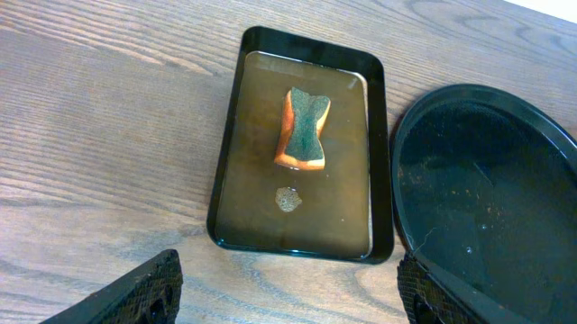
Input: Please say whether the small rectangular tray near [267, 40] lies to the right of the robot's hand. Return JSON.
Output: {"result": false}
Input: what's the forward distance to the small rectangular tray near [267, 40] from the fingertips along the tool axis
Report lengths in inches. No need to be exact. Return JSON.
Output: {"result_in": 13}
